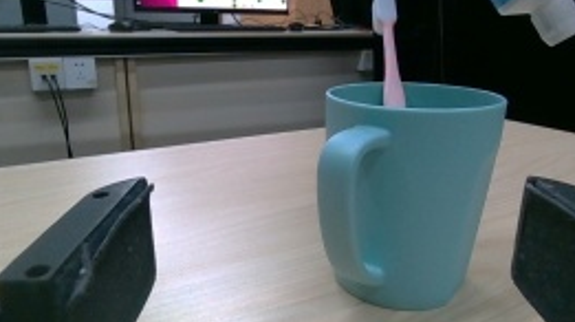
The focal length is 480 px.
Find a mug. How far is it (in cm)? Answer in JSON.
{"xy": [408, 157], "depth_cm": 20.0}
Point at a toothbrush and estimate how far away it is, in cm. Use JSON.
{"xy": [384, 3], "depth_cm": 28.4}
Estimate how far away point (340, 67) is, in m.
1.803
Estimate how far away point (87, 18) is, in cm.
171.5
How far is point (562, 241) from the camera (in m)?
0.085
